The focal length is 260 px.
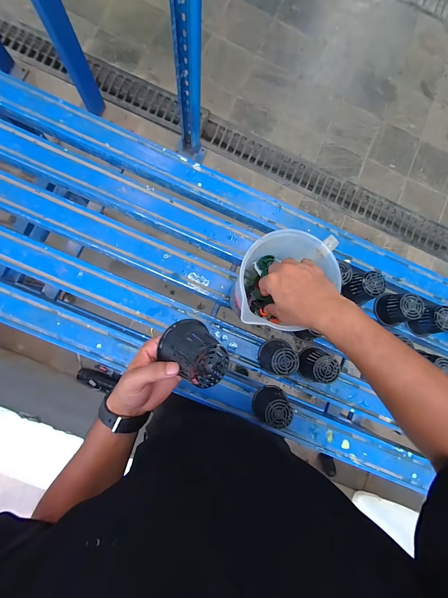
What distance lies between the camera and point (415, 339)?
606 millimetres

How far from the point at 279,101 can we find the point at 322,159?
449mm

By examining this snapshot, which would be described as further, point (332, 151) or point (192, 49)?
point (332, 151)

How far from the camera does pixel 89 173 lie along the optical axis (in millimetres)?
561

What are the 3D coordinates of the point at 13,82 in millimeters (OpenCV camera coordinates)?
(-457, -472, 556)

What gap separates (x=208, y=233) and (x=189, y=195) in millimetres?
102

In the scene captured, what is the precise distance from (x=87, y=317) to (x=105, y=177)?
308 mm

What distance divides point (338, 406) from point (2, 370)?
1.31 meters

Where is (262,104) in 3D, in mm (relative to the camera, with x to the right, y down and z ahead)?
(231, -1181, 1550)

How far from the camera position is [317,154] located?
1521 mm

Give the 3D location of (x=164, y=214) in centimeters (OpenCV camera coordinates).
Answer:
(-13.4, -19.1, 57.7)

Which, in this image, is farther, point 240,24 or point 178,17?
point 240,24

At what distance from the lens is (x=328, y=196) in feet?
5.08

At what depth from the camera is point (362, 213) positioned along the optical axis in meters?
1.55

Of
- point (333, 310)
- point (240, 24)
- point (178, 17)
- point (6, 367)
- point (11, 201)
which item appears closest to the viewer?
point (333, 310)

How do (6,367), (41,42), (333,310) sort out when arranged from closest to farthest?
(333,310), (6,367), (41,42)

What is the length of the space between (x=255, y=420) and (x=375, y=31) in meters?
2.42

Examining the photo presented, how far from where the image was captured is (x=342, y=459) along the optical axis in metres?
0.56

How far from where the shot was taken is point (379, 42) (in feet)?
5.32

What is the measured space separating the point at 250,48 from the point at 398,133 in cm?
103.9

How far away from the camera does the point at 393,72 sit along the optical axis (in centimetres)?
164.0

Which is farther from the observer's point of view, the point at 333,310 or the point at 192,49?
the point at 192,49

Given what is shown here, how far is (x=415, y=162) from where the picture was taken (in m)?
1.58
